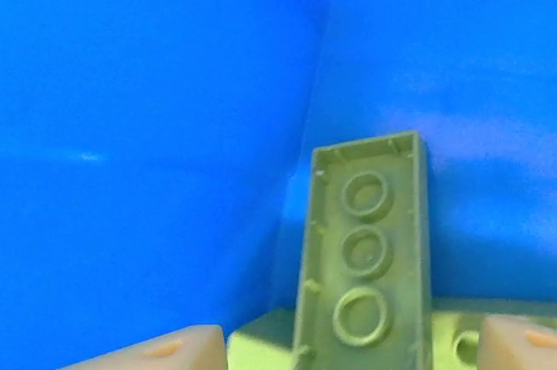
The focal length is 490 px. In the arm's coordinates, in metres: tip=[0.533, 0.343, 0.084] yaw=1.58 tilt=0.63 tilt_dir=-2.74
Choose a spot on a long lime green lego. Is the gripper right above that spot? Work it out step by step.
Long lime green lego: pixel (362, 332)
Where the gripper would land: (375, 322)
Error right in the picture ≈ -0.004 m
Error up in the picture ≈ -0.003 m
Picture right, in the arm's axes = (cos(yaw), sin(yaw)) = (cos(1.58), sin(1.58)) = (-0.009, 1.000)
Picture up, in the arm's axes = (-sin(yaw), cos(yaw)) = (-1.000, -0.009)
Move = error right × picture right + error up × picture up = -0.004 × (-0.009, 1.000) + (-0.003) × (-1.000, -0.009) = (0.003, -0.004) m
New position = tip + move = (0.533, 0.343) + (0.003, -0.004) = (0.536, 0.339) m
Distance to move = √(0.003² + (-0.004)²) = 0.005 m
Lined up (within 0.02 m)? 0.005 < 0.02, so yes
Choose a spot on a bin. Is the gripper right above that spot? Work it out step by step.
Bin: pixel (165, 25)
Where the gripper would land: (375, 322)
Error right in the picture ≈ -0.028 m
Error up in the picture ≈ 0.059 m
Picture right, in the arm's axes = (cos(yaw), sin(yaw)) = (cos(1.58), sin(1.58)) = (-0.009, 1.000)
Picture up, in the arm's axes = (-sin(yaw), cos(yaw)) = (-1.000, -0.009)
Move = error right × picture right + error up × picture up = -0.028 × (-0.009, 1.000) + 0.059 × (-1.000, -0.009) = (-0.059, -0.029) m
New position = tip + move = (0.533, 0.343) + (-0.059, -0.029) = (0.474, 0.314) m
Distance to move = √((-0.059)² + (-0.029)²) = 0.066 m
Lined up (within 0.02 m)? 0.066 ≥ 0.02, so no
